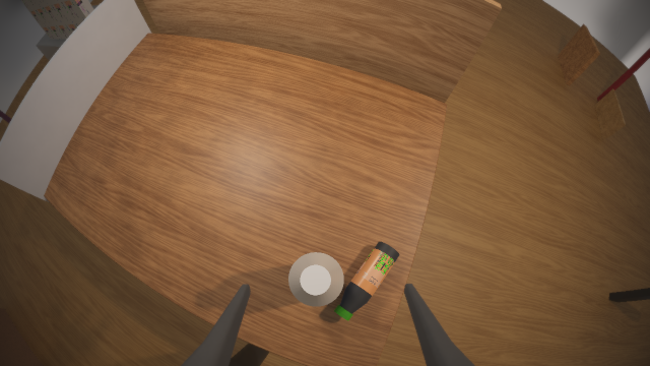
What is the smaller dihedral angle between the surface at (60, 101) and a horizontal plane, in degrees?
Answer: About 90 degrees.
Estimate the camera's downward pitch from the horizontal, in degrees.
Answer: About 70 degrees.
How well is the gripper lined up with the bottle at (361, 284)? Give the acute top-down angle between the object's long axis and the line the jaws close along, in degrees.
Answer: About 53 degrees.
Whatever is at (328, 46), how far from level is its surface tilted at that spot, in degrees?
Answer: About 90 degrees.
